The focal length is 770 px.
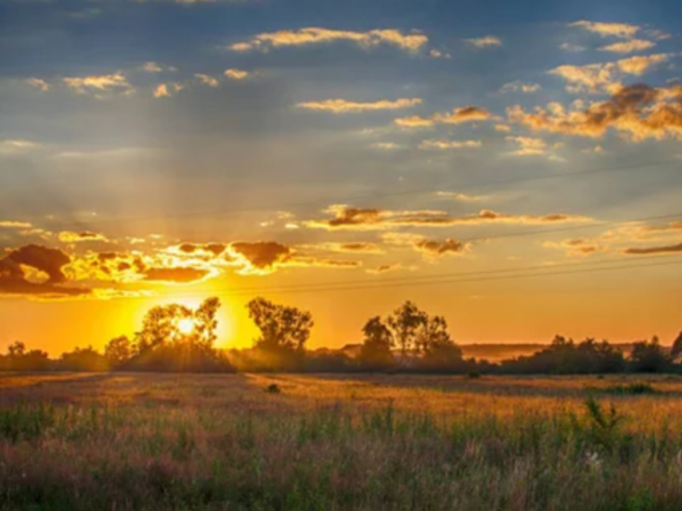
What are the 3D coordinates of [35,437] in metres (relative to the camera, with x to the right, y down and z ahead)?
(-6.58, 3.94, 16.70)

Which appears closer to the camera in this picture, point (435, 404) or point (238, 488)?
point (238, 488)

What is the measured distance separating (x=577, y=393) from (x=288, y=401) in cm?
2047

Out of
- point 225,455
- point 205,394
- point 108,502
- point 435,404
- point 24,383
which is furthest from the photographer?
point 24,383

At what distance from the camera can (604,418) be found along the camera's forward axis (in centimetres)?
1974

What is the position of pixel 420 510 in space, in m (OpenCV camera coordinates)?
(1.06, 3.41, 10.27)

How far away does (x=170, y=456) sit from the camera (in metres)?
13.5

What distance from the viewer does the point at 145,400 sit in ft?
112

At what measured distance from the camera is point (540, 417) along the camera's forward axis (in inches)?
817

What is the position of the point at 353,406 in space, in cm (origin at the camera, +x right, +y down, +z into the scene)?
(44, 547, 2773)

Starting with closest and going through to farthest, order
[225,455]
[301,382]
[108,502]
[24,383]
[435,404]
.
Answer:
[108,502] < [225,455] < [435,404] < [24,383] < [301,382]

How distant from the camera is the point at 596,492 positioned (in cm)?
1159

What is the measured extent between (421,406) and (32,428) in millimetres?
15097

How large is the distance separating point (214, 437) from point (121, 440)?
1.98 metres

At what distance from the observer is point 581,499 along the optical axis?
36.4 feet

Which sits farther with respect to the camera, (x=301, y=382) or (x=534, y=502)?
(x=301, y=382)

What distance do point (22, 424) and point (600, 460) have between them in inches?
501

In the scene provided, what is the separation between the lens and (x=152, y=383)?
57893 millimetres

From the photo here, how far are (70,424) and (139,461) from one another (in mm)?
6274

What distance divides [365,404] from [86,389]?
22081 mm

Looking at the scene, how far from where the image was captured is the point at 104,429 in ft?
57.6

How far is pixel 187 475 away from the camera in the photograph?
12343 mm

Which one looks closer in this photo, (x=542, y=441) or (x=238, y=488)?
(x=238, y=488)
